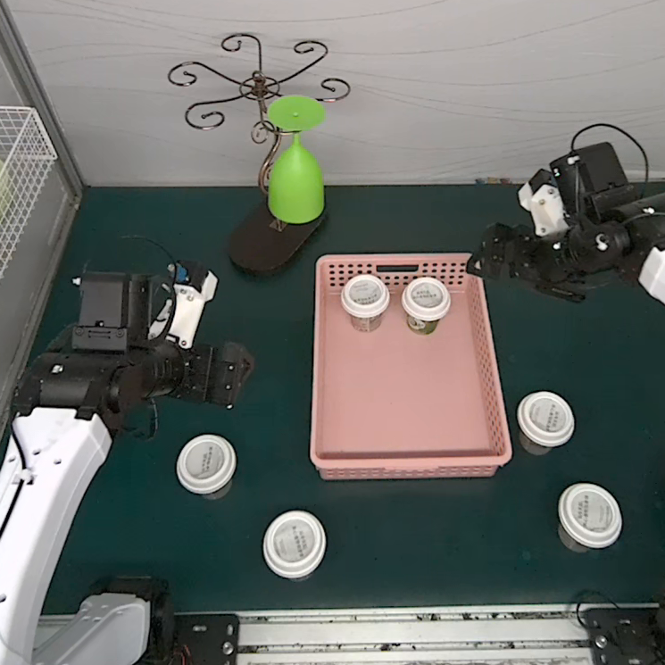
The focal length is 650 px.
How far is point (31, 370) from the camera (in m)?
0.533
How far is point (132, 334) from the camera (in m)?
0.591
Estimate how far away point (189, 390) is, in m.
0.692
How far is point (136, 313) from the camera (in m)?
0.620
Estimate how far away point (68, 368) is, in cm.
53.5
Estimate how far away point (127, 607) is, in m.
0.619
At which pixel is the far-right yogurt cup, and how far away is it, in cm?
(426, 299), 99.7 cm
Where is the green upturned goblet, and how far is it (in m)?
(293, 202), 0.932 m
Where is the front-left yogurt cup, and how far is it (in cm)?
(294, 544), 76.5 cm
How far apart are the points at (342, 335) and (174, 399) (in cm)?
37.6
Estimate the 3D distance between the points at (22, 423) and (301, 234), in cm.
68.0
